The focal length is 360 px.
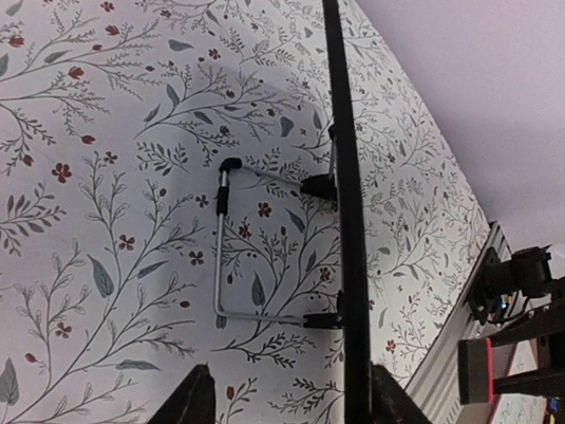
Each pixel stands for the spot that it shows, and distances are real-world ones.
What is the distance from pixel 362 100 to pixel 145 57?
0.36 m

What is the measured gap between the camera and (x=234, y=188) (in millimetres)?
353

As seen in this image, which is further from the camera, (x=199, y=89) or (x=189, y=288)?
(x=199, y=89)

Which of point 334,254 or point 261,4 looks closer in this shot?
point 334,254

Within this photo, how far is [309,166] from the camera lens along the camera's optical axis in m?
0.43

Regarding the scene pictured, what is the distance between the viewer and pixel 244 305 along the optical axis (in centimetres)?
31.5

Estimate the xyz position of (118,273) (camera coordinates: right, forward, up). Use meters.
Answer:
(-0.127, 0.259, -0.048)

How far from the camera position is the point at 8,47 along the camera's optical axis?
247mm

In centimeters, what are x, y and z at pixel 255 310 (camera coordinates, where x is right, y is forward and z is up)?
(-2.5, 32.0, -8.9)

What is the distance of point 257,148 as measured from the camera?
1.274 feet

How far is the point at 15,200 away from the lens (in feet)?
0.74

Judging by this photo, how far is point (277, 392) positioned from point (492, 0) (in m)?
0.80

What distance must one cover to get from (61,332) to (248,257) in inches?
7.05

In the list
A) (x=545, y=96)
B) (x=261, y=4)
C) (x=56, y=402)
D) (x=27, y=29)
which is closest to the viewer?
(x=56, y=402)

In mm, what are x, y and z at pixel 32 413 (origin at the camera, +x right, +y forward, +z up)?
(-173, 181, -141)

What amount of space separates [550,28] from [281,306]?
2.367 feet

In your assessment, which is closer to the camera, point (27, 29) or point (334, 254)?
point (27, 29)

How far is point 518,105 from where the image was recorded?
621mm

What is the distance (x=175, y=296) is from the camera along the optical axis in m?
0.28

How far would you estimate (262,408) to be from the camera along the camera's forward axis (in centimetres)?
28.6

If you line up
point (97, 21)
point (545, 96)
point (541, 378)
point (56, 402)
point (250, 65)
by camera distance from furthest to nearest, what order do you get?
point (545, 96) → point (250, 65) → point (97, 21) → point (56, 402) → point (541, 378)

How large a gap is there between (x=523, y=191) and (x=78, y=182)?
0.81 metres

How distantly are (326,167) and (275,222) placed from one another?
0.396 ft
